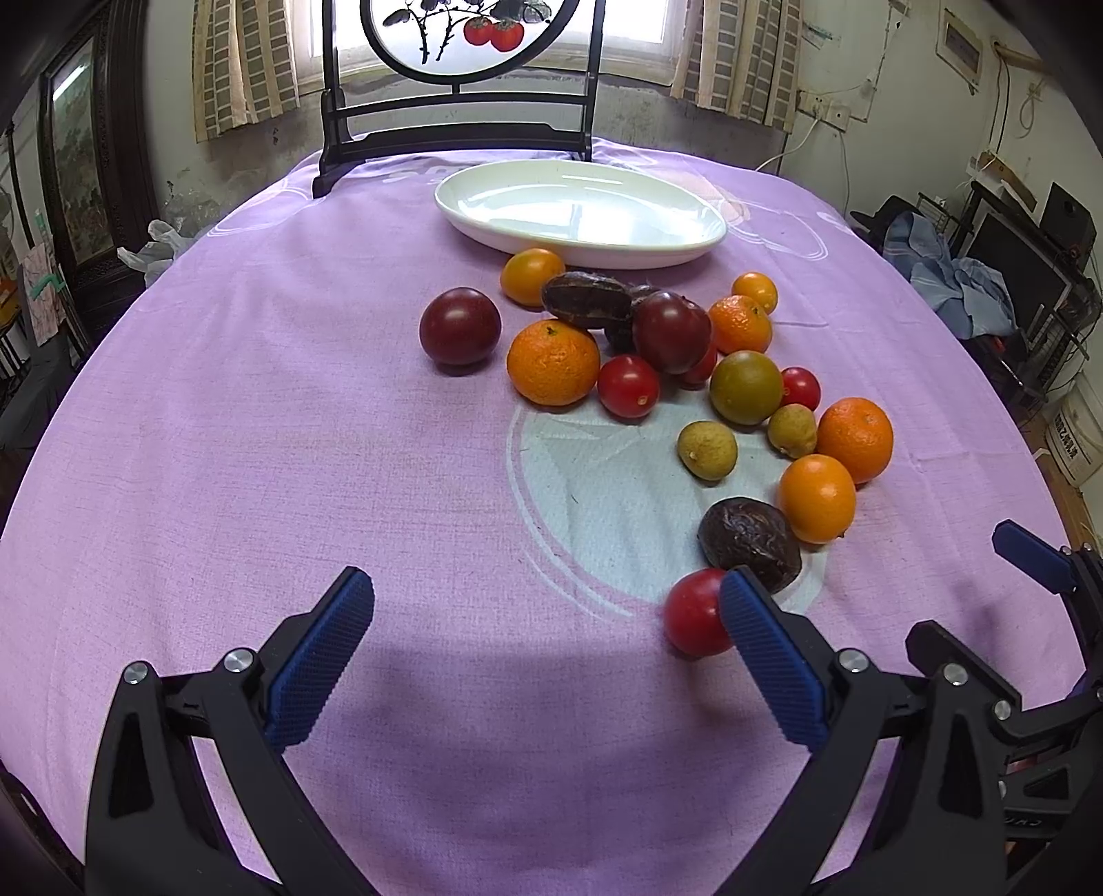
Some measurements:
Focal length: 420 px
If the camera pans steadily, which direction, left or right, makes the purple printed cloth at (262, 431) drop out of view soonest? right
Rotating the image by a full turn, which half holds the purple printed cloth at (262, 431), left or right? left
